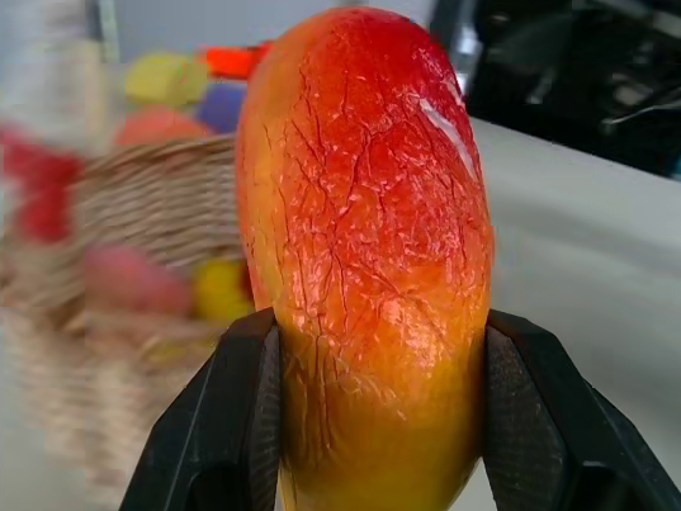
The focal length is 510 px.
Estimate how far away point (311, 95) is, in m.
0.087
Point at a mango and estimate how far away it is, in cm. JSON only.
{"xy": [367, 226], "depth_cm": 8.1}
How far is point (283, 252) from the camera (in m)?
0.084
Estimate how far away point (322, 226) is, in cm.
8.2
